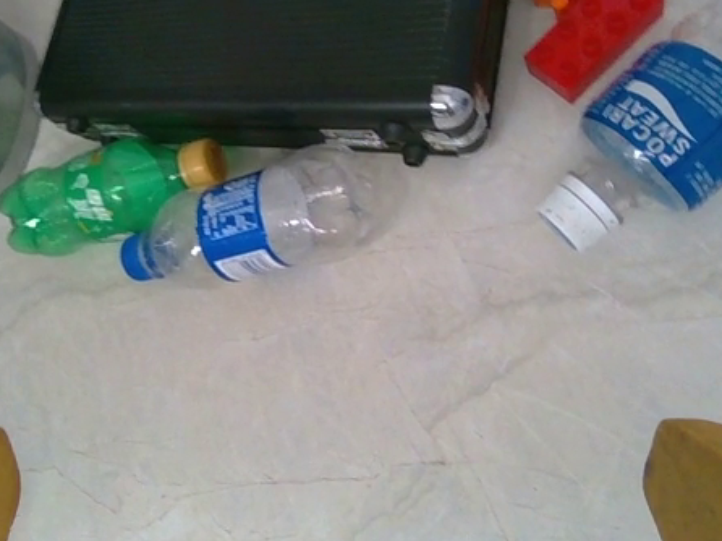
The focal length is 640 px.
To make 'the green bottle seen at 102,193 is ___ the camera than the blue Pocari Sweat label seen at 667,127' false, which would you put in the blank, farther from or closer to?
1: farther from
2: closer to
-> 2
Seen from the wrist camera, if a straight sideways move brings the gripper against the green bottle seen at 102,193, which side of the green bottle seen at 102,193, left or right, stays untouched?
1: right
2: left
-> 2
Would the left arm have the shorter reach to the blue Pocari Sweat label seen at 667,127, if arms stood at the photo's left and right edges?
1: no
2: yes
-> 1
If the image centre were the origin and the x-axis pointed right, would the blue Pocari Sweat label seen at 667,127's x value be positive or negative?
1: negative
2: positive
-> 2
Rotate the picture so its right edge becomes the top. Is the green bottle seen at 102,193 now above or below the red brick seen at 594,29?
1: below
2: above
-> 1
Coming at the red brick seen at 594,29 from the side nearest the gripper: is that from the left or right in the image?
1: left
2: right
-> 1
